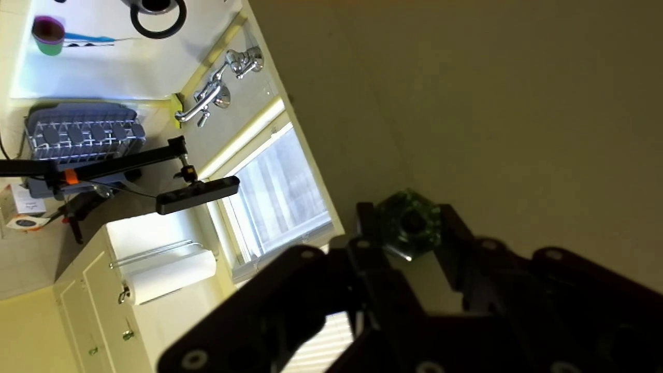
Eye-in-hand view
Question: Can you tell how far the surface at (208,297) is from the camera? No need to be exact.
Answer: Estimated at 1.34 meters.

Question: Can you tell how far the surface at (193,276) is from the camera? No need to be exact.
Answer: Estimated at 1.29 meters.

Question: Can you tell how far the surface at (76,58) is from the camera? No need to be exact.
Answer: Estimated at 1.14 meters.

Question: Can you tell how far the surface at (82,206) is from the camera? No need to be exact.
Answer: Estimated at 1.60 meters.

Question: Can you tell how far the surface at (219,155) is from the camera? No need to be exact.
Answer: Estimated at 1.15 meters.

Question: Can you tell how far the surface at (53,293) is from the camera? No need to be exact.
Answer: Estimated at 1.62 meters.

